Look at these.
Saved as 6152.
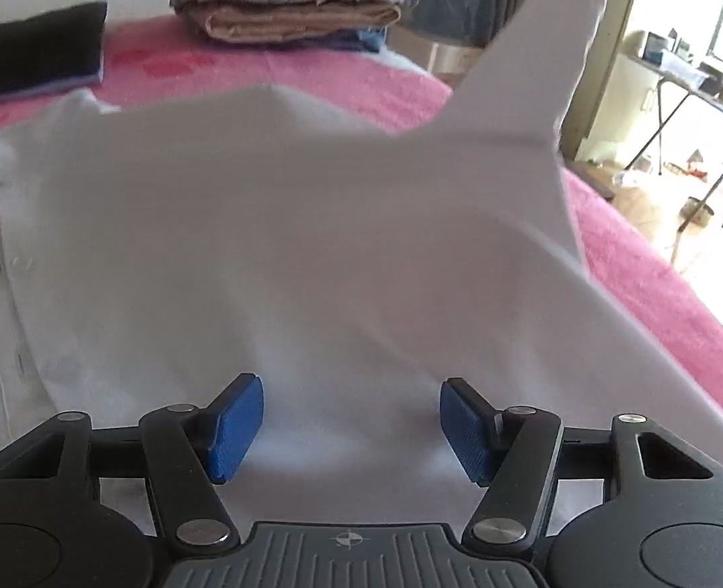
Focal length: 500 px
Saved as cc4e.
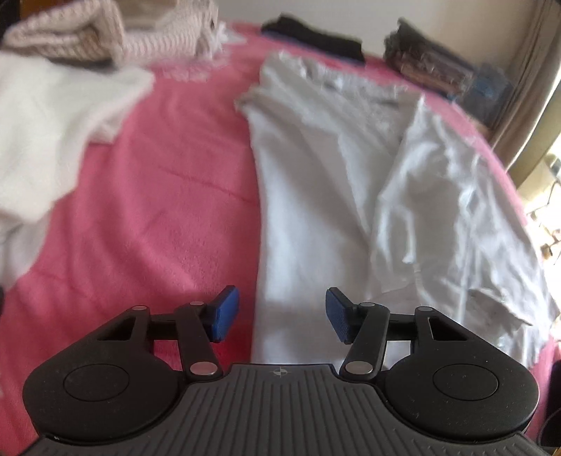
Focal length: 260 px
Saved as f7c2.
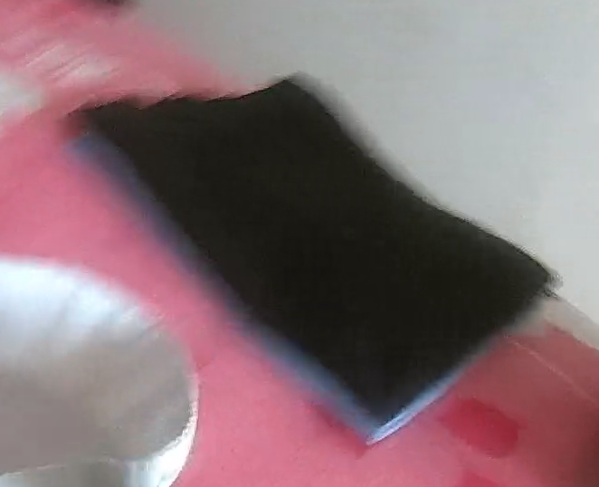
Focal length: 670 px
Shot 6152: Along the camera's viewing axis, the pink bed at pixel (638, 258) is 29 cm out.
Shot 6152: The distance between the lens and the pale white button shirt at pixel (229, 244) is 21 cm.
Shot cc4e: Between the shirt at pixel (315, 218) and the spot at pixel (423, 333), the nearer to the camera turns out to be the spot at pixel (423, 333).
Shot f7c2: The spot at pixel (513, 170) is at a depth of 122 cm.
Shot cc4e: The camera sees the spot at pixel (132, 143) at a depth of 22 cm.
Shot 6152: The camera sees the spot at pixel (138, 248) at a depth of 21 cm.
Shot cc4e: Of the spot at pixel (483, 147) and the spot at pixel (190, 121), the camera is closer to the spot at pixel (190, 121).
